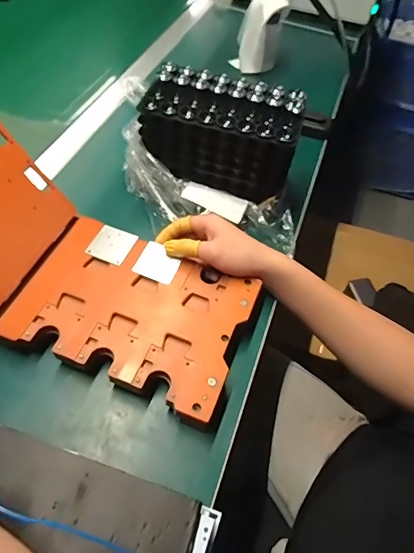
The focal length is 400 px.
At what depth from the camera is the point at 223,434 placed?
1.261 feet

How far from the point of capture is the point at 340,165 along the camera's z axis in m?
1.554

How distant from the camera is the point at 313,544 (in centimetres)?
49.6

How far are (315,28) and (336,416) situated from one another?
82.5cm

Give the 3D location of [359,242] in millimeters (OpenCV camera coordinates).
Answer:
(386, -86, 1013)

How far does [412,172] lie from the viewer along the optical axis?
4.981 ft

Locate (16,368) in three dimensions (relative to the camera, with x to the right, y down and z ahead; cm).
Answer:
(-19.3, 9.4, 40.7)

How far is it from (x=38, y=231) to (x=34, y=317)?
0.095 metres

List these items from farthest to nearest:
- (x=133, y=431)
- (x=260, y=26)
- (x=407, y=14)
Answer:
(x=407, y=14), (x=260, y=26), (x=133, y=431)

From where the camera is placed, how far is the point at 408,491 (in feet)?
1.714

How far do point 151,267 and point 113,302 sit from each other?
5.9 centimetres

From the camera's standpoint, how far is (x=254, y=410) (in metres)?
0.663

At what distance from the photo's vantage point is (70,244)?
459 mm

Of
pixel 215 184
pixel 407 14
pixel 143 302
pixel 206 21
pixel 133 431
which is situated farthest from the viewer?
pixel 407 14

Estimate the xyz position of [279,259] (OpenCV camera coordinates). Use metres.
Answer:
(0.081, -0.019, 0.447)

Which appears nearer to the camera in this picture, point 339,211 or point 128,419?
point 128,419

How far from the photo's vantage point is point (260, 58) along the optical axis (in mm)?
734

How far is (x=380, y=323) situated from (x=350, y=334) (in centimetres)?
3.7

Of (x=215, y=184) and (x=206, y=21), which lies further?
(x=206, y=21)

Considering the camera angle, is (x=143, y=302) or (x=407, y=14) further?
(x=407, y=14)

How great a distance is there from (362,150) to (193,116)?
1220mm

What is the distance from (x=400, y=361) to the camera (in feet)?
1.385

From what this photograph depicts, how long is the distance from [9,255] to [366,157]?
1.433 metres
